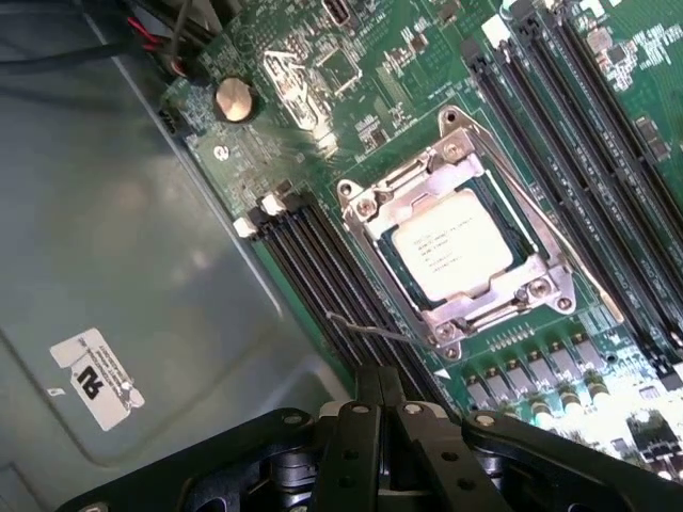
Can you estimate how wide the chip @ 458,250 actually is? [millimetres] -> roughly 42 millimetres
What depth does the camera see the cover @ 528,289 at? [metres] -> Roughly 0.179 metres from the viewpoint.
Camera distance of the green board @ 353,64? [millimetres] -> It's 183 millimetres away.
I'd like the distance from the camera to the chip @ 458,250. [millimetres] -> The depth is 183 millimetres.
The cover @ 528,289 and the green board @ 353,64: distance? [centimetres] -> About 12.4 centimetres.
